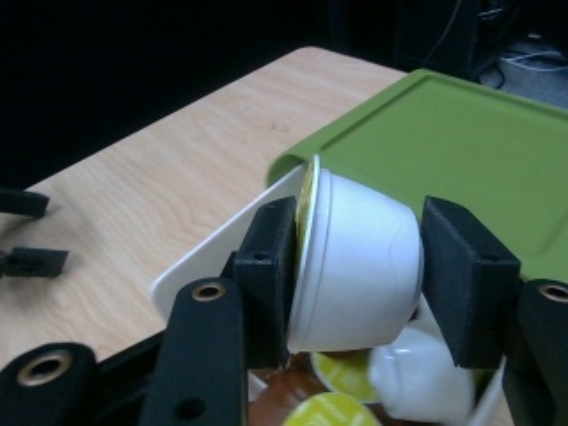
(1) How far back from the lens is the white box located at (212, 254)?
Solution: Roughly 7.7 inches
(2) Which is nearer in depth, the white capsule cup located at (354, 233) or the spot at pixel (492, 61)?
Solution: The white capsule cup located at (354, 233)
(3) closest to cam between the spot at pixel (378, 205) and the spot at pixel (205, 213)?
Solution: The spot at pixel (378, 205)
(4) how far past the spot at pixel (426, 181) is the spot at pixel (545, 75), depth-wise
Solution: Roughly 54.2 inches
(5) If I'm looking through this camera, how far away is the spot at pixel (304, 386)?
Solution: Roughly 7.5 inches
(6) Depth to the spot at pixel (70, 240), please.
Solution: Roughly 14.9 inches
